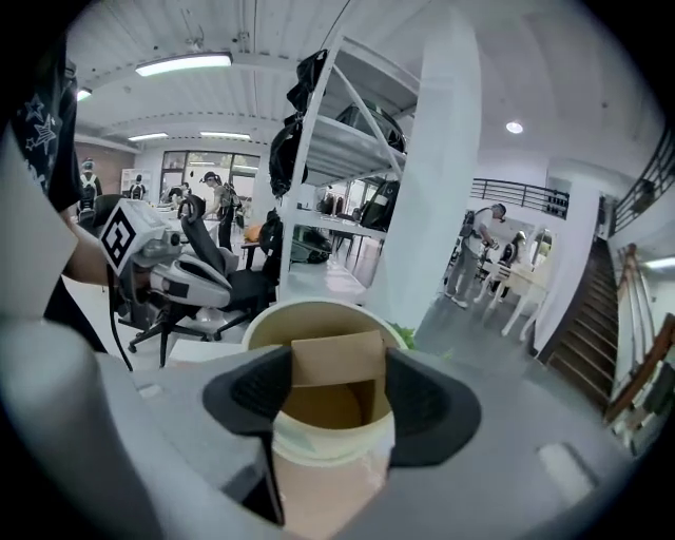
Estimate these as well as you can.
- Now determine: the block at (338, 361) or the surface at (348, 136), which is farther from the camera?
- The surface at (348, 136) is more distant.
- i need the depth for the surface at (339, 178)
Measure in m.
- I'd estimate 1.52 m.
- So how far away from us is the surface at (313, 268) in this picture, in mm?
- The depth is 1248 mm.
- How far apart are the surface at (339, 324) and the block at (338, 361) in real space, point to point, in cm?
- ~14 cm
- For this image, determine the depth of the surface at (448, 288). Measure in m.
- About 2.32 m from the camera.
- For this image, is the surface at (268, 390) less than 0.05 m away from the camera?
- No
